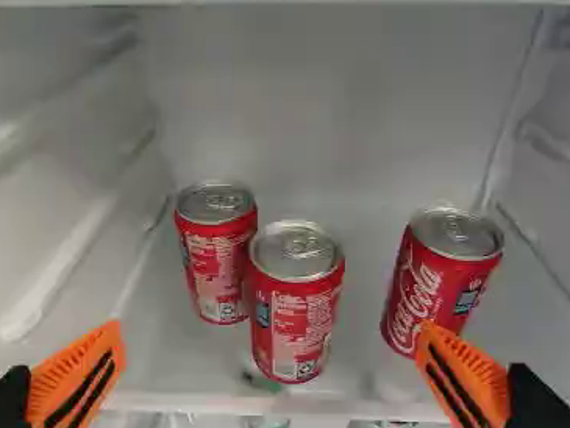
The distance from the camera to the shelf near (359, 386) comes out to 0.282m.
The distance from the camera to the spot at (531, 66) comes out to 0.368m.
The distance from the camera to the spot at (336, 61) comes out to 0.377m.
The distance from the camera to the spot at (125, 25) comes out to 0.333m.
The distance from the camera to the spot at (141, 108) comes out to 0.363m.
